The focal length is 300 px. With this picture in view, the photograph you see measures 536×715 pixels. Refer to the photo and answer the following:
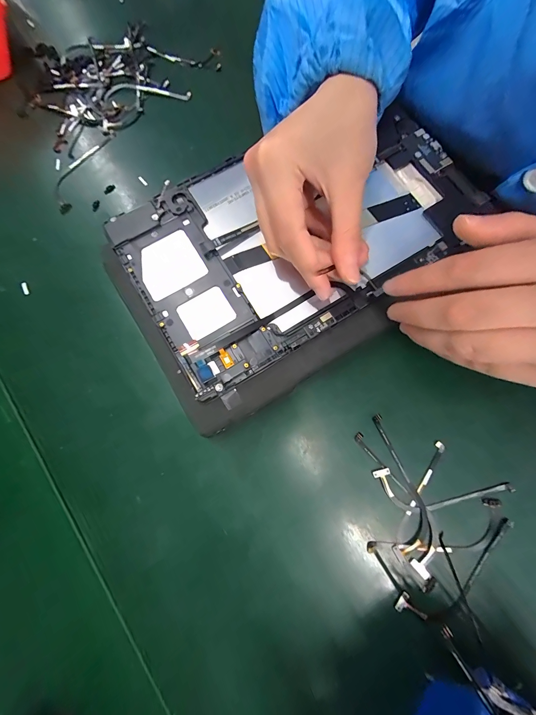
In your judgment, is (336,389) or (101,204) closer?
(336,389)

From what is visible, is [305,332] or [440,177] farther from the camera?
[440,177]

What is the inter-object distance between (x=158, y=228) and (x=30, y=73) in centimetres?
23.3

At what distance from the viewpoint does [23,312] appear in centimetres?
23.4

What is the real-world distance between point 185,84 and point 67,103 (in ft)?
0.36

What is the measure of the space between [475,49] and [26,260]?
1.143 feet

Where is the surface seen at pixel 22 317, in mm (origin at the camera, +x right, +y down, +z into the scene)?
(-191, -31, 234)

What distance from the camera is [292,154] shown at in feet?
0.52

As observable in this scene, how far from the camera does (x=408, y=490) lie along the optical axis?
0.640 feet

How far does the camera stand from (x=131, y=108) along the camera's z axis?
0.28 m

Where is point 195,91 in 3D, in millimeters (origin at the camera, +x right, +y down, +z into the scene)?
(-67, -245, 278)

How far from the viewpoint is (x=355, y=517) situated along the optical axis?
19.3 cm

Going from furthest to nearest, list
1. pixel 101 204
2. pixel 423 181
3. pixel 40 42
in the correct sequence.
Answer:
pixel 40 42
pixel 101 204
pixel 423 181

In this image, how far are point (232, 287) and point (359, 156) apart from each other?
0.351 ft

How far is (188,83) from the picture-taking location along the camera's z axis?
0.28m

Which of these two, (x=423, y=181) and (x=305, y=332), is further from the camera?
(x=423, y=181)

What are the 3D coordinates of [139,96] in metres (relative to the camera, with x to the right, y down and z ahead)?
(-0.118, -0.240, 0.278)

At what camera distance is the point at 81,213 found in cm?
25.4

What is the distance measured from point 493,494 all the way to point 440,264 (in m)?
0.15

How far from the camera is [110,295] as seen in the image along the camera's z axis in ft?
0.78

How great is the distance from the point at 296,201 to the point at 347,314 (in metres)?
0.08

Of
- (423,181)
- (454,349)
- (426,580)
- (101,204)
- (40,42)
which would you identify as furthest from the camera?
(40,42)

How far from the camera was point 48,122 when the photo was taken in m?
0.27
